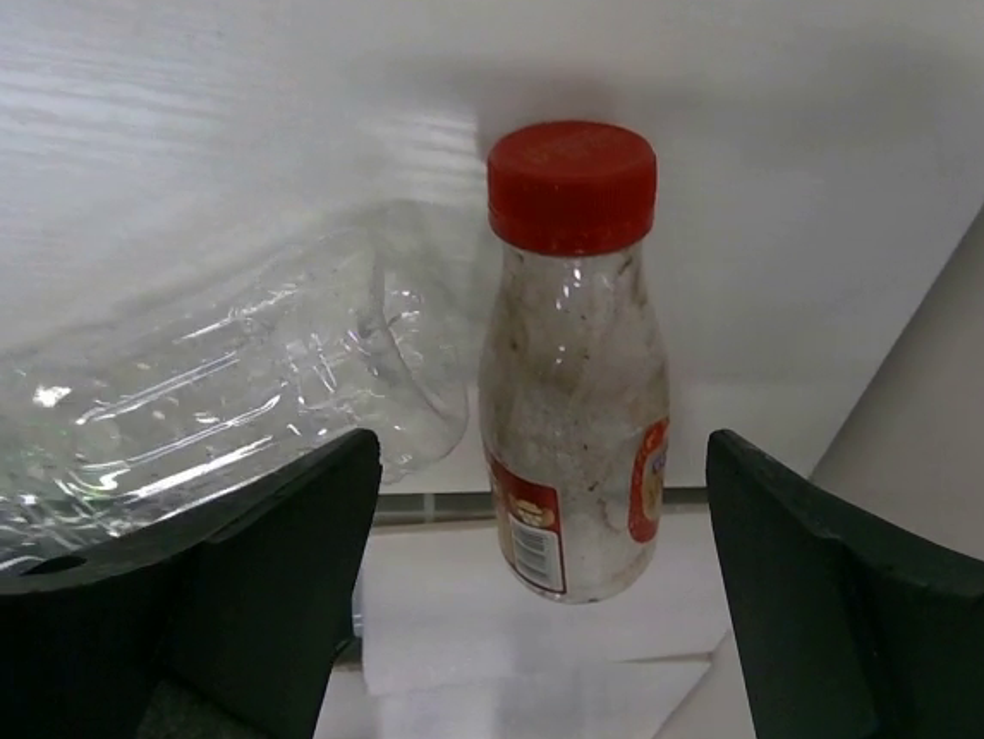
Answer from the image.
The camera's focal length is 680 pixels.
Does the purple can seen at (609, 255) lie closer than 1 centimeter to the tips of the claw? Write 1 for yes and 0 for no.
I can't answer that: there isn't a purple can in the photo.
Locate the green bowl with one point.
I'd need a view that shows the green bowl, and this one doesn't.
Where in the image do you see a red-capped labelled bottle, and how far from the camera (in centimetres)?
(570, 394), 18 centimeters
